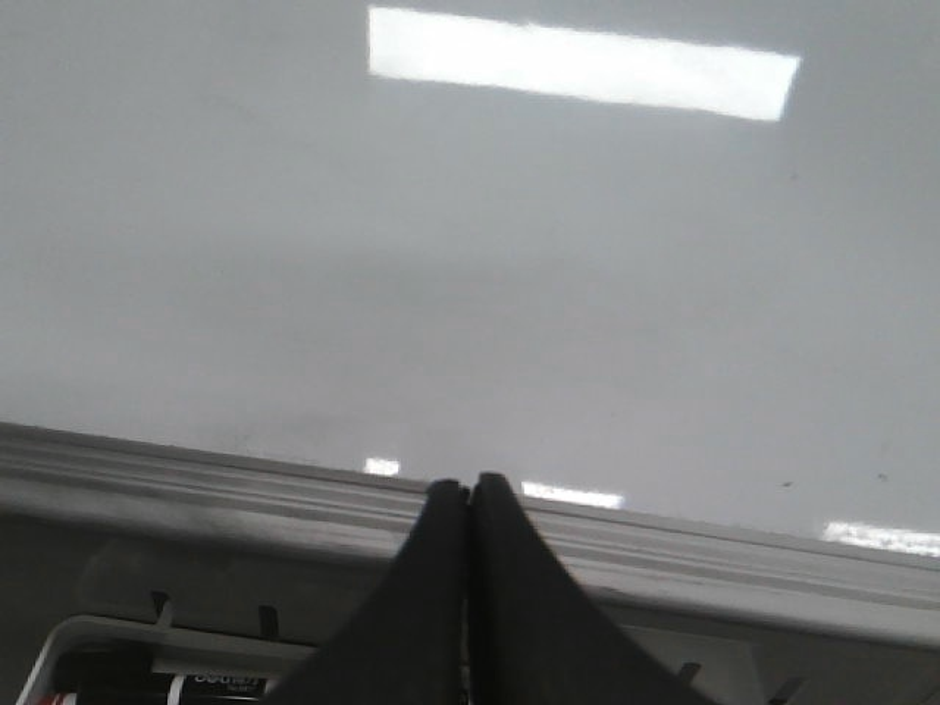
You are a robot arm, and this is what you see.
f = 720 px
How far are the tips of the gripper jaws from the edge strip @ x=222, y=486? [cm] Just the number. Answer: 7.5
